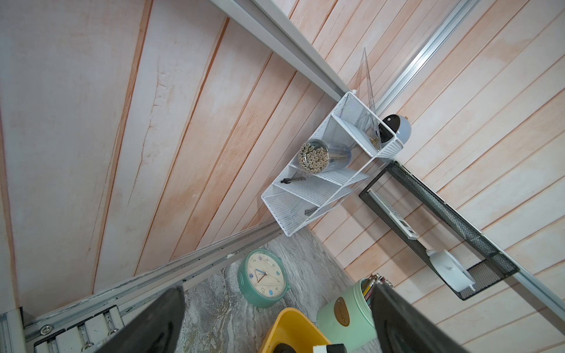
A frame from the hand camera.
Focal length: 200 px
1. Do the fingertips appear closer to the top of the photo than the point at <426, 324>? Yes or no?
Yes.
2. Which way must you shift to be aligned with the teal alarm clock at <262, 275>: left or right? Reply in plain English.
Left, judging by the image.
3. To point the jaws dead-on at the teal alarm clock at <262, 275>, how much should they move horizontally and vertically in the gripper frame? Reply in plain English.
The gripper should go 36 mm left and 314 mm down.
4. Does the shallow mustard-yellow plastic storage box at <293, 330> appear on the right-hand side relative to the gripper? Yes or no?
yes
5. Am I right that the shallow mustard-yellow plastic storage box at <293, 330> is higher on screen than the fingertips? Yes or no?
No.
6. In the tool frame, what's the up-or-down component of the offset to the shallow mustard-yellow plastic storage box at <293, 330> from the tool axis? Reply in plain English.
Move 373 mm down.
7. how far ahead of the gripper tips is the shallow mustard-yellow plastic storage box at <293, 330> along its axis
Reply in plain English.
Approximately 181 mm.
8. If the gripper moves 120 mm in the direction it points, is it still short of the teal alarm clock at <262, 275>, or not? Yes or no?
yes
